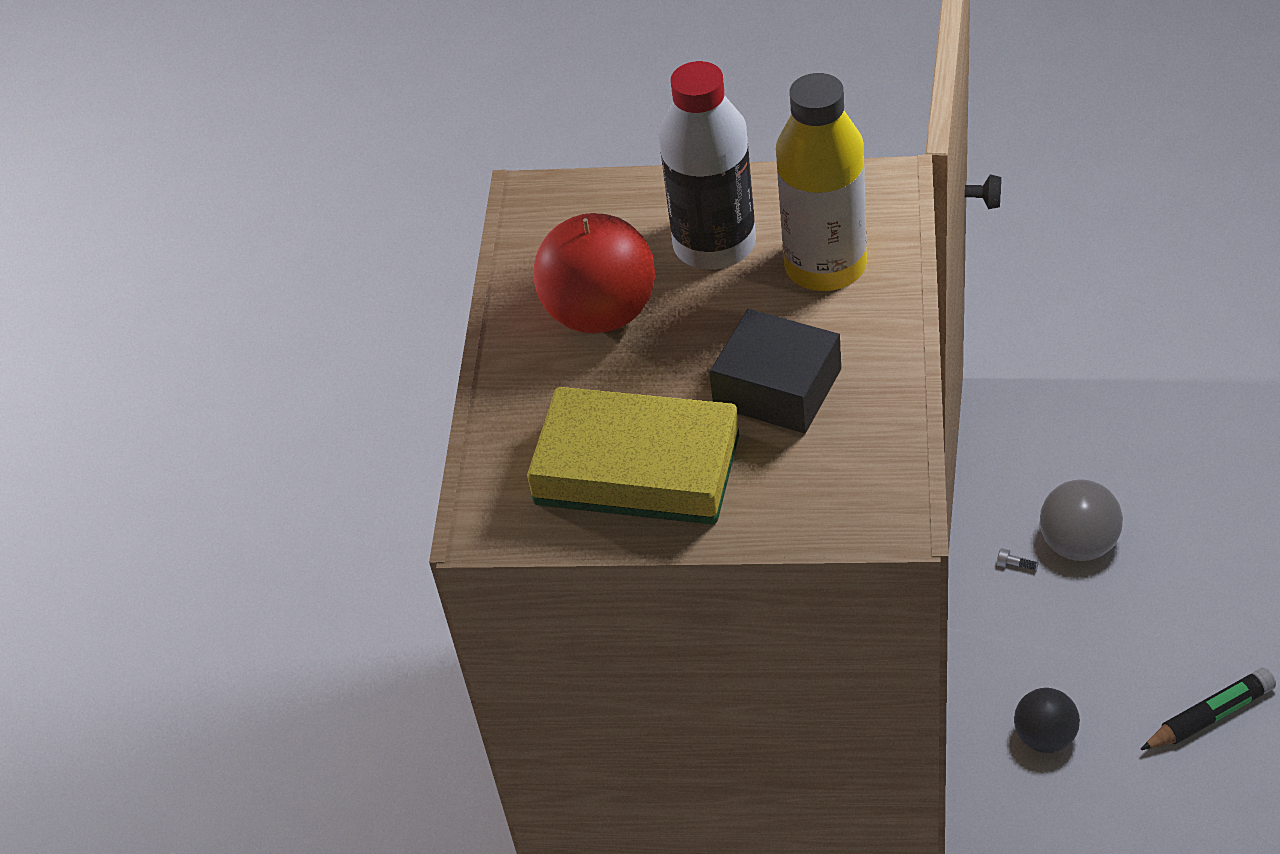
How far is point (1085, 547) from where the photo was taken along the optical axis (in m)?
1.669

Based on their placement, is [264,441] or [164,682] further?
[264,441]

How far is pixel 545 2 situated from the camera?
227.6 cm

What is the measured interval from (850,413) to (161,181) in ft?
3.877

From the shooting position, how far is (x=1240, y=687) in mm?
1592

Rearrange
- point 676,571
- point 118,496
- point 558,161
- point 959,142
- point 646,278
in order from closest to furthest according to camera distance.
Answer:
point 676,571, point 646,278, point 959,142, point 118,496, point 558,161

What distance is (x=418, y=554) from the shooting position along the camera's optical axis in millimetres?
1787

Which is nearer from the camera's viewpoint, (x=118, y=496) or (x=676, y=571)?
(x=676, y=571)

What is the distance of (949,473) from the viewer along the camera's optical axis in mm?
1640

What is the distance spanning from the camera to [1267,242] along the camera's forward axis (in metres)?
1.923

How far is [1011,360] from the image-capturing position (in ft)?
6.105

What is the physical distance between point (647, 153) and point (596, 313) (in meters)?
0.929

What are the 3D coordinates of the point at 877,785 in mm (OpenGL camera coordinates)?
(146, -220, -1268)

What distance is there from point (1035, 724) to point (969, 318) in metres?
0.468

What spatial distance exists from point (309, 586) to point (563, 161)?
559 mm

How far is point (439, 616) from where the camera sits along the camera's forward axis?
174.1 centimetres

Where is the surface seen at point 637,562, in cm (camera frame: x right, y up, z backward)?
(-0.1, -7.3, -111.4)
